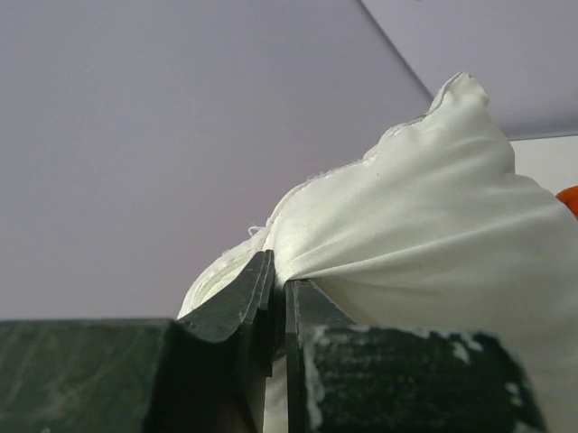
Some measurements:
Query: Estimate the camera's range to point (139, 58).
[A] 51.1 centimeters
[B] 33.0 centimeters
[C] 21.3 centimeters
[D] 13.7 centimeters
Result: A
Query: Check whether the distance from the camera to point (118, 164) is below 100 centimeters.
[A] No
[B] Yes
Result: B
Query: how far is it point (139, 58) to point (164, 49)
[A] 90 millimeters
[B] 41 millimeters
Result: B
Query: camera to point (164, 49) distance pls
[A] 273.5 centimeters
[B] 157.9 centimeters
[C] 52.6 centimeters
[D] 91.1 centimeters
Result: C
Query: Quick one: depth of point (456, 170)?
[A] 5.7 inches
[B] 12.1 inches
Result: A
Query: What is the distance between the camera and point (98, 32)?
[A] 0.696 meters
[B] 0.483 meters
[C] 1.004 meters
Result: B
